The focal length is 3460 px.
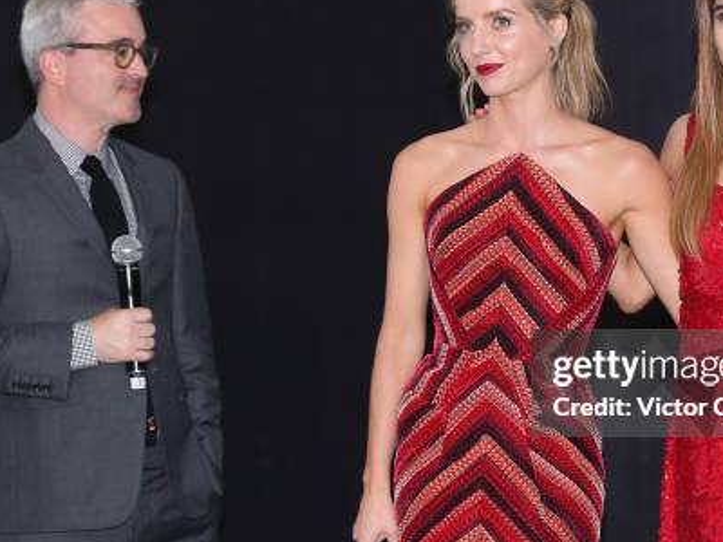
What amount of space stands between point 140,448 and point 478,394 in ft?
2.81

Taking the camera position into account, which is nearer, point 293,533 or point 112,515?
point 112,515

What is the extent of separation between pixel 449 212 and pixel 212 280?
3.76 metres

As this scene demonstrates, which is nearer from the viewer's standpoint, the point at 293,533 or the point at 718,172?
the point at 718,172

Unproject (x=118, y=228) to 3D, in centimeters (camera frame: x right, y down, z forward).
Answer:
(-53, -9, 750)

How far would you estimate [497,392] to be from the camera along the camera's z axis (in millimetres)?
6813

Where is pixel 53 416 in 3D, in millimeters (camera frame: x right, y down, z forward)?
(-643, 304, 7242)

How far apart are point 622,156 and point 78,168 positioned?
120cm

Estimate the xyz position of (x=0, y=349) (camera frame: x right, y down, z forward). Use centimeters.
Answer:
(-74, 16, 709)

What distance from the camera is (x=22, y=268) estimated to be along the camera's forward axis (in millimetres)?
7188

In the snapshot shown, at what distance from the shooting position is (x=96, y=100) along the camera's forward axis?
7.54 m

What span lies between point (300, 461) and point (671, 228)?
4.05 m

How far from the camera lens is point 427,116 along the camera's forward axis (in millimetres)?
11840

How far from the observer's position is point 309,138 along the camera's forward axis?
1123 cm

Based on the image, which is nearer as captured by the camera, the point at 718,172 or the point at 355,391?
the point at 718,172

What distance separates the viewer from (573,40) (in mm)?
7292

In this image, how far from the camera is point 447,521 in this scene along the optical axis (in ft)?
21.9

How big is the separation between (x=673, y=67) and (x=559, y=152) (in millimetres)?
3169

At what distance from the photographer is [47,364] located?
23.3ft

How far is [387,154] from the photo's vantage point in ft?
38.2

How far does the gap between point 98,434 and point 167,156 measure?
320cm
